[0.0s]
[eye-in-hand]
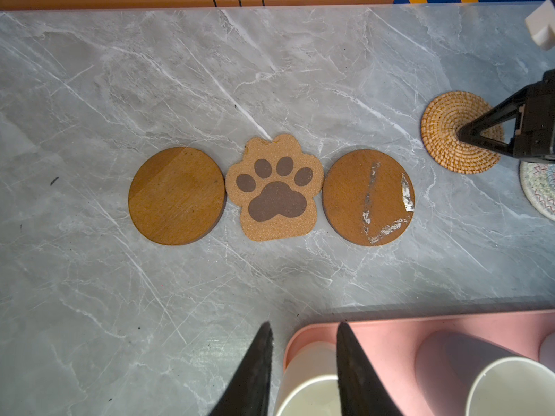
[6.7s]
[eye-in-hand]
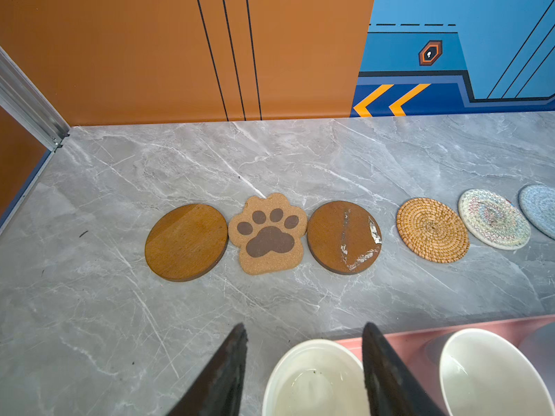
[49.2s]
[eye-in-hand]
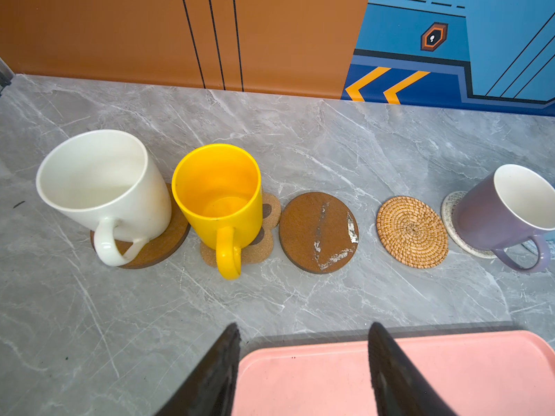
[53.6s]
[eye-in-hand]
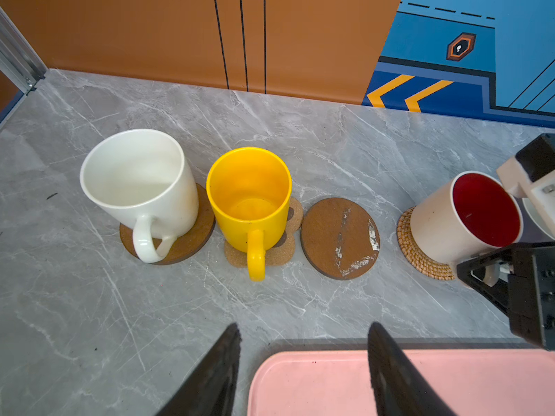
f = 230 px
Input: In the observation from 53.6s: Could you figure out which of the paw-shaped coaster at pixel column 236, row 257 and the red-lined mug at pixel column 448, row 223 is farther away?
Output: the paw-shaped coaster
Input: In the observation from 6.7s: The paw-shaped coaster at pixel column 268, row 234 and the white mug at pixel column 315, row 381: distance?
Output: about 0.177 m
